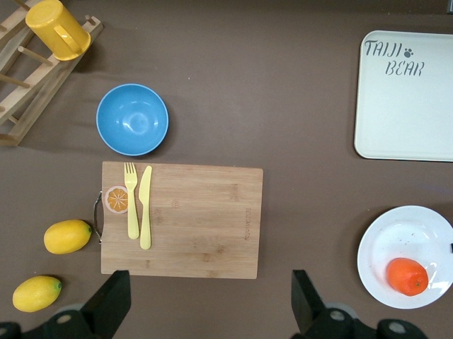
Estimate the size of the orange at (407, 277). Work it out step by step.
Real size ~ 7.4 cm
Edges: (407, 258), (407, 295)
Size in the image = 295 - 258 = 37 px
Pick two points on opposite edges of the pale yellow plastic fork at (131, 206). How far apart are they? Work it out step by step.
Real size ~ 15.7 cm
Edges: (130, 162), (133, 238)
Size in the image = sqrt((133 - 130)**2 + (238 - 162)**2) = 76 px
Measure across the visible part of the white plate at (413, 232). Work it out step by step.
Real size ~ 22.6 cm
Edges: (405, 206), (405, 308)
Size in the image = 308 - 206 = 102 px
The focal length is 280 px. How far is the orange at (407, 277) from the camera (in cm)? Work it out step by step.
Distance from the camera = focal length * real size / size in the image = 280 * 7.4 / 37 = 56.0 cm
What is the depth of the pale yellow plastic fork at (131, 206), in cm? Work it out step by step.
Distance from the camera = focal length * real size / size in the image = 280 * 15.7 / 76 = 57.8 cm
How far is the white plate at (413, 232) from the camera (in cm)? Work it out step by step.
Distance from the camera = focal length * real size / size in the image = 280 * 22.6 / 102 = 62.0 cm
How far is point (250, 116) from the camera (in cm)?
57.3
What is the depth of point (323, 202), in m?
0.591
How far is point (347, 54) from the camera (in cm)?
57.4
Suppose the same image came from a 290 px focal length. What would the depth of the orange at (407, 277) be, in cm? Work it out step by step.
Distance from the camera = focal length * real size / size in the image = 290 * 7.4 / 37 = 58.0 cm
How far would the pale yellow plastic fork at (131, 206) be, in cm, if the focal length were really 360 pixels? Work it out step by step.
Distance from the camera = focal length * real size / size in the image = 360 * 15.7 / 76 = 74.4 cm
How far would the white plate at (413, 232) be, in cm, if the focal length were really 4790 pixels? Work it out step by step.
Distance from the camera = focal length * real size / size in the image = 4790 * 22.6 / 102 = 1061.3 cm
